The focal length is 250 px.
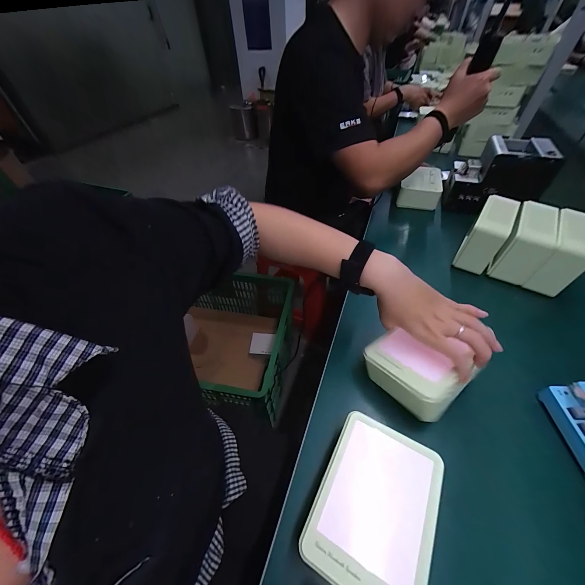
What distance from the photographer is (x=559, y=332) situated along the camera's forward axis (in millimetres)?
420

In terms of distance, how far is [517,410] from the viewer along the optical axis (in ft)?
1.115

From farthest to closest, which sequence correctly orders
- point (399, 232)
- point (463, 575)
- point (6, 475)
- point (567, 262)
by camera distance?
point (399, 232)
point (567, 262)
point (463, 575)
point (6, 475)

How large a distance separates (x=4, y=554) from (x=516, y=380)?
51.9 cm

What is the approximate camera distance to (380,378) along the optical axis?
35.4 cm

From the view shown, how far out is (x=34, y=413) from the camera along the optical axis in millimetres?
112

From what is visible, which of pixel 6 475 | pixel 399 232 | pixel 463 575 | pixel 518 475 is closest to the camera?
pixel 6 475

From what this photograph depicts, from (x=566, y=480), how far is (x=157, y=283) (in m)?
0.503

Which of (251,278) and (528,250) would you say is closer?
(528,250)

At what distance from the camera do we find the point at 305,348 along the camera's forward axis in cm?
121.7

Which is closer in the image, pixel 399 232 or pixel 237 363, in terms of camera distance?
pixel 399 232

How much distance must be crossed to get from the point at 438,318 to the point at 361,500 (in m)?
0.243

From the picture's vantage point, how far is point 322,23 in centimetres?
36.0

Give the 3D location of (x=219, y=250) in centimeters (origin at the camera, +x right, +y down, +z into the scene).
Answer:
(-7.8, -4.4, 26.4)

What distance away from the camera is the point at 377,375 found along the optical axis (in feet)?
1.175

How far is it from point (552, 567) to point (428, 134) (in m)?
0.706

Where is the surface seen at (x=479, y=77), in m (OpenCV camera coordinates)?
(0.390, -0.447, 0.519)

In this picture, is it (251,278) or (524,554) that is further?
(251,278)

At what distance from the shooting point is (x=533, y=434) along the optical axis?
32.1 cm

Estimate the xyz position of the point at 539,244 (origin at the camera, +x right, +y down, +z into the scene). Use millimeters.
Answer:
(408, -80, 411)

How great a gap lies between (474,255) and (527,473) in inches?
13.73

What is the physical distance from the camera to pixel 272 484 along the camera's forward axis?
432 millimetres

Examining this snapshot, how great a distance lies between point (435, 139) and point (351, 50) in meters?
0.267
